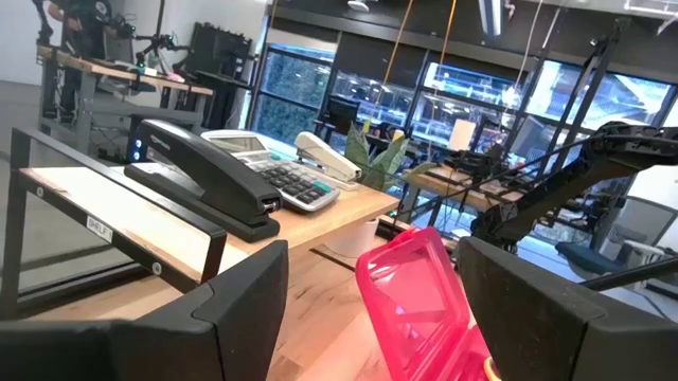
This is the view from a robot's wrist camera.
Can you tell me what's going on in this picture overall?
This looks like a bright workshop or robotics lab with big windows along the back. Up front, office items sit on a wooden surface beside a bright pinkish-red plastic container, with black gripper fingers at the bottom edge. Behind them are cluttered workbenches, a leafy plant and black robotic arms.

Say the depth of the surface at 326,47. No need to be exact.
393 cm

Which is the more distant of the surface at 319,157 and the surface at 212,219?
the surface at 319,157

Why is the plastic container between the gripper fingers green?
It isn't green; it's pinkish-red.

Estimate the true distance between the surface at 220,38 and the black stapler at 207,175. No need to be exact.
357 cm

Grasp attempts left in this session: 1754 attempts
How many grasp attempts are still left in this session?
There are 1754 attempts left in this session.

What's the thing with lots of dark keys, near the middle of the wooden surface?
A desk calculator.

